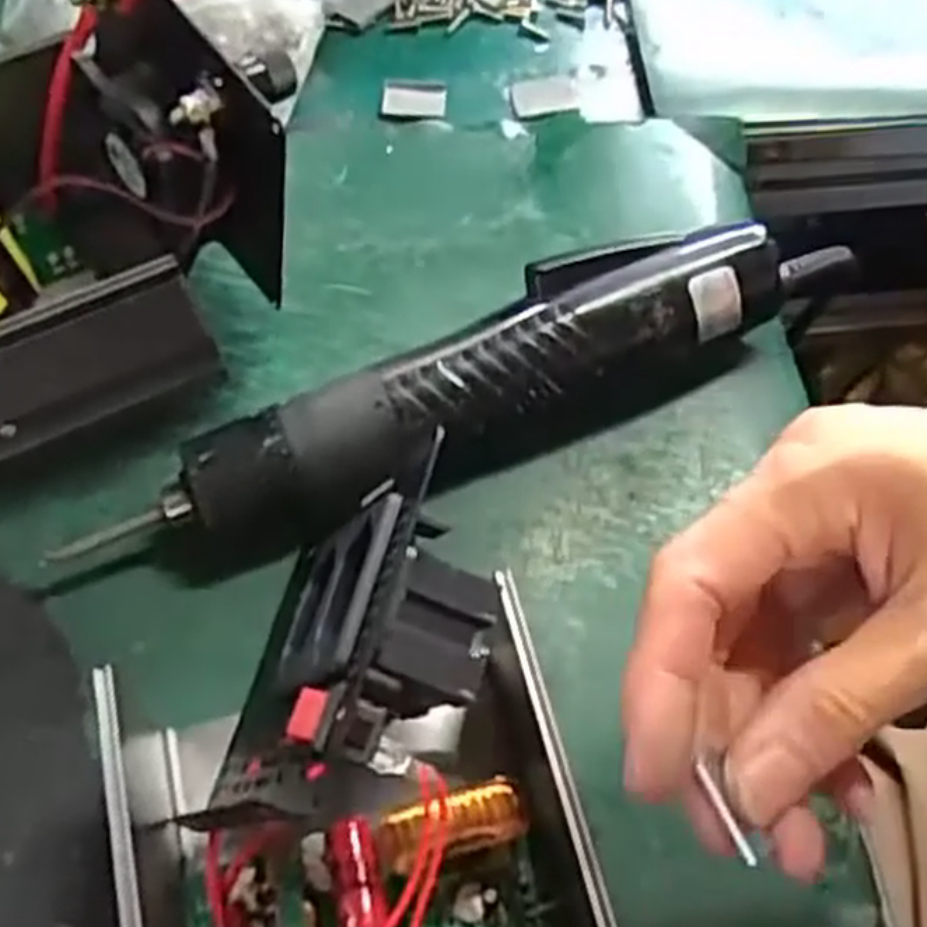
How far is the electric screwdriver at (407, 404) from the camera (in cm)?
34.2
